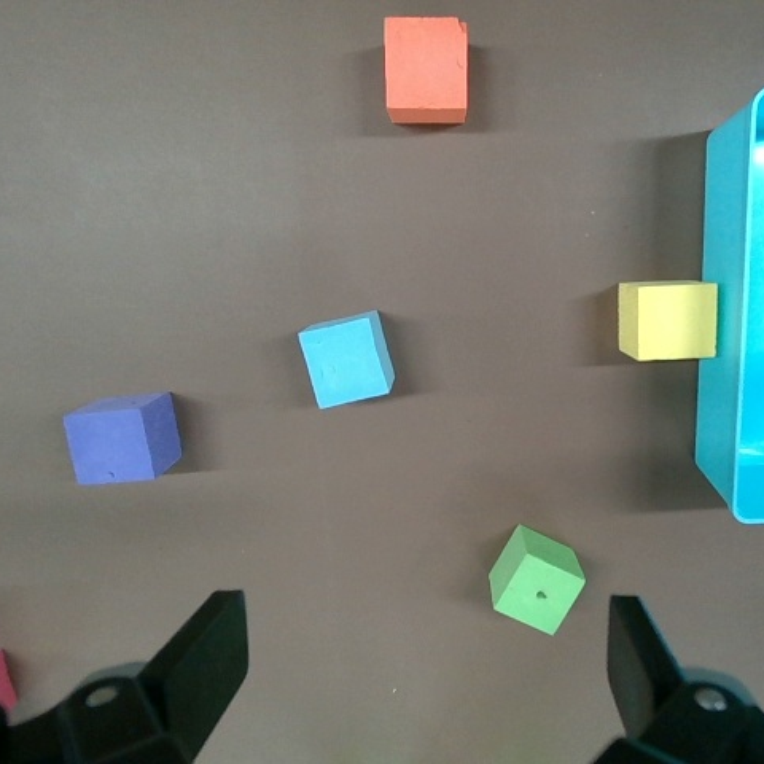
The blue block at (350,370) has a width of 0.062 m.
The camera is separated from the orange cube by 0.437 m.
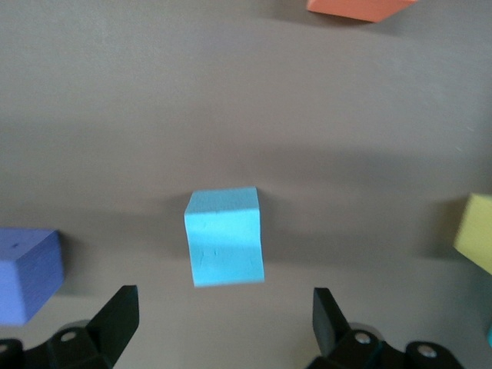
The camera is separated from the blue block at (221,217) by 0.224 m.
